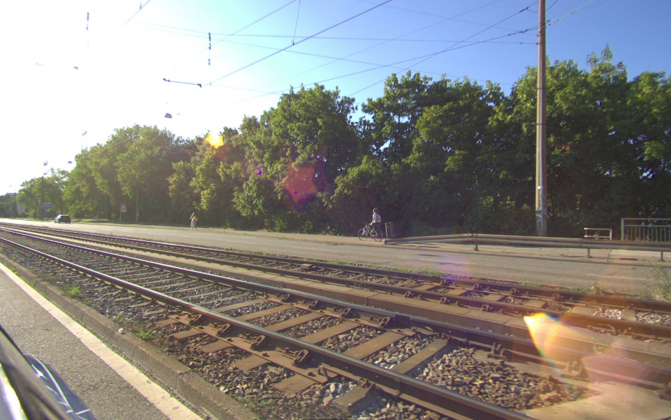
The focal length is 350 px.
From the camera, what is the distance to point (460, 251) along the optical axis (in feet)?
53.9

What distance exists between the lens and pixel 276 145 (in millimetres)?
32210

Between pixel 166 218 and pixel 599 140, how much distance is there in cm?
5215

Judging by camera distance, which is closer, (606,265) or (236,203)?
(606,265)

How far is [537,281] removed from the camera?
8600 millimetres

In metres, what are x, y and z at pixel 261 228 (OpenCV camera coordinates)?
(-6.71, 1.82, 34.25)

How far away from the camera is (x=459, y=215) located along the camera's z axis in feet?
66.7

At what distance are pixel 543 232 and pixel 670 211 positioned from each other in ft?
22.0

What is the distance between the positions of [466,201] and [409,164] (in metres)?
4.67

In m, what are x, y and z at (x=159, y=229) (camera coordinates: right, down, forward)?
(-26.15, 3.04, 53.30)

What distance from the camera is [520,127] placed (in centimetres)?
1926

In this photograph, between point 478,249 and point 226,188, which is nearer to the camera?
point 478,249

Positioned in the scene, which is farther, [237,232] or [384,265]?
[237,232]

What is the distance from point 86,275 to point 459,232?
1797 cm

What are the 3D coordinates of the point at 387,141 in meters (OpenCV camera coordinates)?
(3.90, -4.45, 23.88)

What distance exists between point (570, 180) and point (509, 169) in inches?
125

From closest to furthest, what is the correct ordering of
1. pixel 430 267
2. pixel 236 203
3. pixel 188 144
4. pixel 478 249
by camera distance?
1. pixel 430 267
2. pixel 478 249
3. pixel 236 203
4. pixel 188 144

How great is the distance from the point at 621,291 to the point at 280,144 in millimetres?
27360

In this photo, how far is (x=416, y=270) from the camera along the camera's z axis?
10.6 metres

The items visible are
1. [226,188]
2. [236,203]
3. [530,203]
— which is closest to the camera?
[530,203]

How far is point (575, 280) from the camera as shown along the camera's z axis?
8.74m

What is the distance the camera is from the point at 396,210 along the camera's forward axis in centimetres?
2388

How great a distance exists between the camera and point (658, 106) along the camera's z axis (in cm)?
1478
